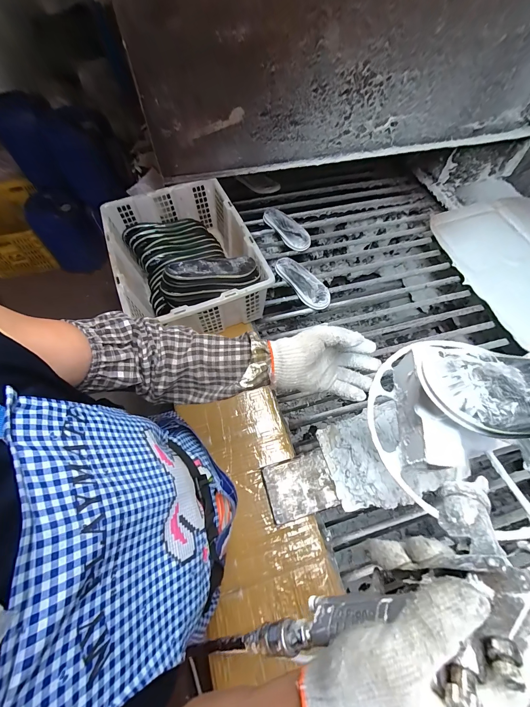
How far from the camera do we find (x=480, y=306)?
91.0cm

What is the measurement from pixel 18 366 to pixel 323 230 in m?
1.16

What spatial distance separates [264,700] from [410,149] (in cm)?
137.8

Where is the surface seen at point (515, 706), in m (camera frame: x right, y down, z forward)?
(0.130, 0.183, 0.146)

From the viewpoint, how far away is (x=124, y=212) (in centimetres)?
86.6

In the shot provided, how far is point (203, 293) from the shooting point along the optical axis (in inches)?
26.43

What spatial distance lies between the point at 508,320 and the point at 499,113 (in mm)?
755

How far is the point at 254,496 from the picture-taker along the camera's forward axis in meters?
0.60

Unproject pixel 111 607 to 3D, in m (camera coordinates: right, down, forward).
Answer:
(-0.116, 0.192, 0.214)

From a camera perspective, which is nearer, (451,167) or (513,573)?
(513,573)

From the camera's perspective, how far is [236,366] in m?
0.41

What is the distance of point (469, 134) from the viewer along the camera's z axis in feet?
3.37

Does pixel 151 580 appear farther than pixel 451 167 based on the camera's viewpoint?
No

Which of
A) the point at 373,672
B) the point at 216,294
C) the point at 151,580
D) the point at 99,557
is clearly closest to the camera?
the point at 373,672

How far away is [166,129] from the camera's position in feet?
2.58

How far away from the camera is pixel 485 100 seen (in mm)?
943

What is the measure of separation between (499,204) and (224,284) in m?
1.15

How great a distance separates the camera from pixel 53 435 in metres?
0.23

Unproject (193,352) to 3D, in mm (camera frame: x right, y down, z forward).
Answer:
(-103, -1, 406)

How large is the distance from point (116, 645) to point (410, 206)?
151.2 cm

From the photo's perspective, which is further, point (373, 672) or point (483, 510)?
point (483, 510)

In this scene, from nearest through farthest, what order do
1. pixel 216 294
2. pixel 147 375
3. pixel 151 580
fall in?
pixel 151 580 → pixel 147 375 → pixel 216 294

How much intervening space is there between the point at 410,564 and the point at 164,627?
0.735ft
